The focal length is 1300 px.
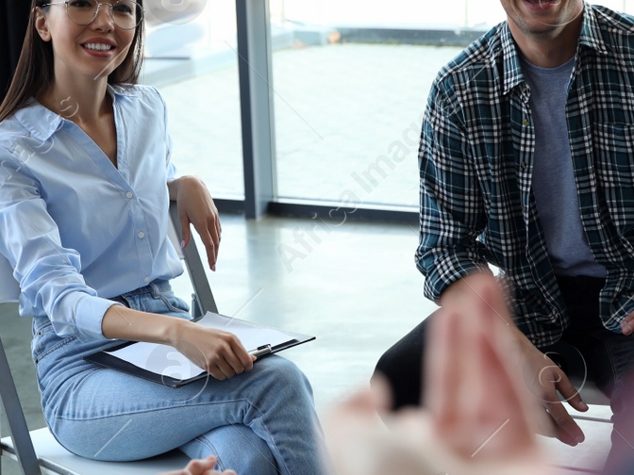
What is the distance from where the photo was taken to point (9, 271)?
2120 mm

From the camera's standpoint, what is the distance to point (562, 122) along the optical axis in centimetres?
227

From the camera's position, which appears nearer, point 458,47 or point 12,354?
point 12,354

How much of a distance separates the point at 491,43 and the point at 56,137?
2.58 ft

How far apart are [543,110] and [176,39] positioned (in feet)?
9.81

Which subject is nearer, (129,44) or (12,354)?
(129,44)

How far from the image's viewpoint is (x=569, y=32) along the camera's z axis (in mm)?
2296

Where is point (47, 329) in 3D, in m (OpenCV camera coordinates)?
(-0.45, 0.15, 2.19)

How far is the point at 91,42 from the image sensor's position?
228 cm

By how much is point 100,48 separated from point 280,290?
1.90 meters

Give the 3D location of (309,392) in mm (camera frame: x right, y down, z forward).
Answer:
(-10, 240, 2035)

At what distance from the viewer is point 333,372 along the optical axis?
3.36 meters

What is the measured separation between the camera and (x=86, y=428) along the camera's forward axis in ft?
6.64

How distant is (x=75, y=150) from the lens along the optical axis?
2253mm

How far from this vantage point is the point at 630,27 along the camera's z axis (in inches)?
88.9

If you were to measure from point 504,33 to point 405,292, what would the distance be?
69.6 inches

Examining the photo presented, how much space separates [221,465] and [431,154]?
71 cm

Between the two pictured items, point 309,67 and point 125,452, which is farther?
point 309,67

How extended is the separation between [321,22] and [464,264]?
8.85 ft

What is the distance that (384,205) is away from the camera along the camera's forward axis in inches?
192

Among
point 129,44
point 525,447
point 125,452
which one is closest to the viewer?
point 525,447

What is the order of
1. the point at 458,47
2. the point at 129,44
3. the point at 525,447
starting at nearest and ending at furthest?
the point at 525,447, the point at 129,44, the point at 458,47

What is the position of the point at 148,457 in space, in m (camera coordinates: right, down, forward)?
(-0.26, 0.33, 2.01)
